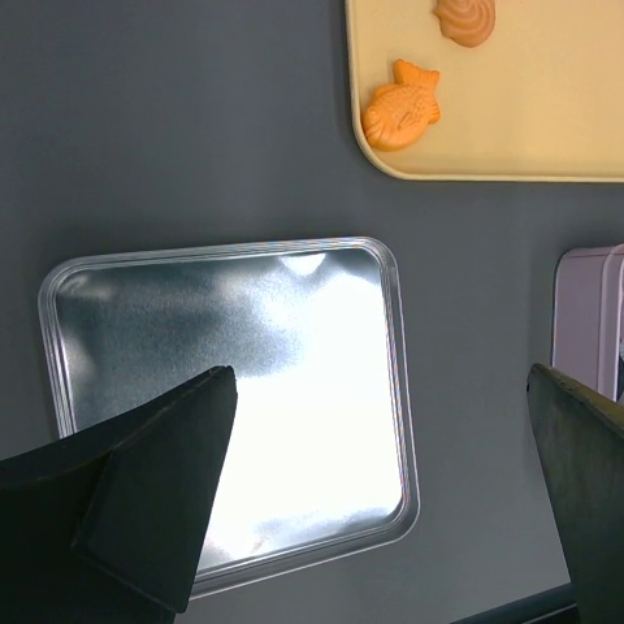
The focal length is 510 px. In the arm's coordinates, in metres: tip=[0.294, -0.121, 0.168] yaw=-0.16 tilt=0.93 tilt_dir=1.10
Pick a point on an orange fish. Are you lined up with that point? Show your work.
Orange fish: at (403, 107)
Where the gripper would land if lowered vertically: (284, 346)
Gap right in the picture ≈ 0.064 m
Gap up in the picture ≈ 0.135 m
Picture right, in the arm's axes = (cos(yaw), sin(yaw)) = (cos(-0.16), sin(-0.16)) = (0.987, -0.159)
Picture up, in the arm's axes = (-sin(yaw), cos(yaw)) = (0.159, 0.987)
Move = gap right × picture right + gap up × picture up = 0.064 × (0.987, -0.159) + 0.135 × (0.159, 0.987) = (0.085, 0.123) m
Goal = tip + move = (0.294, -0.121) + (0.085, 0.123) = (0.379, 0.002) m
Distance to move = √(0.085² + 0.123²) = 0.150 m
Lined up (within 0.02 m)? 0.150 ≥ 0.02, so no
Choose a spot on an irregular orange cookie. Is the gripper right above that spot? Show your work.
Irregular orange cookie: at (467, 20)
Where the gripper would land if lowered vertically: (284, 346)
Gap right in the picture ≈ 0.108 m
Gap up in the picture ≈ 0.196 m
Picture right, in the arm's axes = (cos(yaw), sin(yaw)) = (cos(-0.16), sin(-0.16)) = (0.987, -0.159)
Picture up, in the arm's axes = (-sin(yaw), cos(yaw)) = (0.159, 0.987)
Move = gap right × picture right + gap up × picture up = 0.108 × (0.987, -0.159) + 0.196 × (0.159, 0.987) = (0.138, 0.176) m
Goal = tip + move = (0.294, -0.121) + (0.138, 0.176) = (0.432, 0.055) m
Distance to move = √(0.138² + 0.176²) = 0.224 m
Lined up (within 0.02 m)? 0.224 ≥ 0.02, so no
